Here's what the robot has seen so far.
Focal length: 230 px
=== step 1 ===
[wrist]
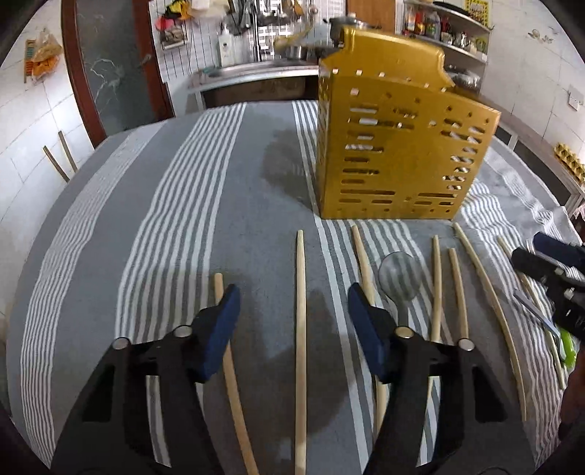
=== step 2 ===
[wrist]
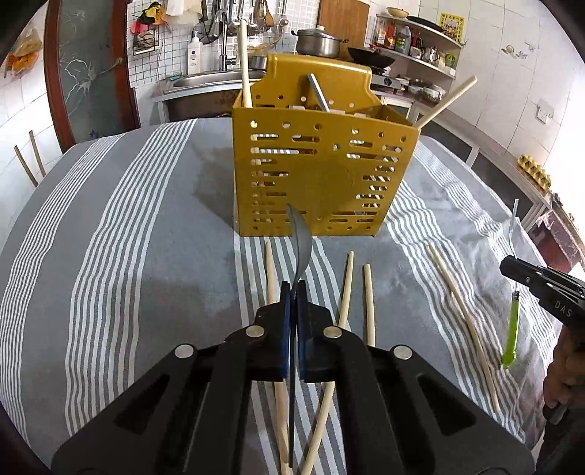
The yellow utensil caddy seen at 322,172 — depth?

17.6 centimetres

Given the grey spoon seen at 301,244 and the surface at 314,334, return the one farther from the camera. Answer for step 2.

the grey spoon seen at 301,244

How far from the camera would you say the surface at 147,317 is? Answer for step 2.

14.7 centimetres

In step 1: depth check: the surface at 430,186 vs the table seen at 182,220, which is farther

the table seen at 182,220

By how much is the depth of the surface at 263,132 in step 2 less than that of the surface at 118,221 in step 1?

5.2 centimetres

